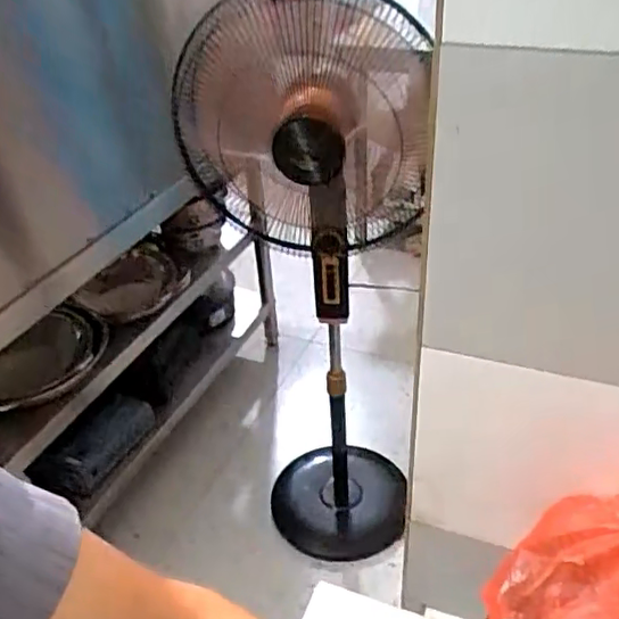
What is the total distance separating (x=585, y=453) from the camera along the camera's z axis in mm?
1036

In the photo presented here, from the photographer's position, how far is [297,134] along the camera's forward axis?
3.310ft

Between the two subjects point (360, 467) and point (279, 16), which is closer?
point (279, 16)

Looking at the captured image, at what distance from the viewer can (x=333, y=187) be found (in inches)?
42.31

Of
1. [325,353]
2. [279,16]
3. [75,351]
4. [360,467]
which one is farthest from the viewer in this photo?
[325,353]

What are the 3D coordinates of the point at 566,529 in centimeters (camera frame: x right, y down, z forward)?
(34.5, 29.6, 86.6)

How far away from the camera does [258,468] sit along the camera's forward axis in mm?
2018

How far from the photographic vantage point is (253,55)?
1.006m

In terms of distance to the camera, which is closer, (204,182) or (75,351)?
(204,182)

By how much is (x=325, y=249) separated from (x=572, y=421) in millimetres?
523

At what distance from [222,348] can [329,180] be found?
1.258m

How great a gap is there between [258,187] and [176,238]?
109.5cm

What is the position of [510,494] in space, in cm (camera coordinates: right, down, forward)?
(34.9, 32.1, 112.7)

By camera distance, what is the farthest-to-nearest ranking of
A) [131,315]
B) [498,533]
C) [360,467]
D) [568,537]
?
[360,467], [131,315], [498,533], [568,537]

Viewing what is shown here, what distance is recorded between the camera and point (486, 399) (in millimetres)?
1035

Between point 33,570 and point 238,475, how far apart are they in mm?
1775

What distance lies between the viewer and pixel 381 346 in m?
2.926

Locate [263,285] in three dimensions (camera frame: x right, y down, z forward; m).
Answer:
(-0.172, -0.090, 2.508)

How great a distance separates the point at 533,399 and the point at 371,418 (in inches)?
40.64

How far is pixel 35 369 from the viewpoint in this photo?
151.9cm

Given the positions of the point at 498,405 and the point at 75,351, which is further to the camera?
the point at 75,351

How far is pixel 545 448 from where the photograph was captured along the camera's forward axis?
106.0 centimetres

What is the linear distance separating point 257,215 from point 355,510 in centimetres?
98.1
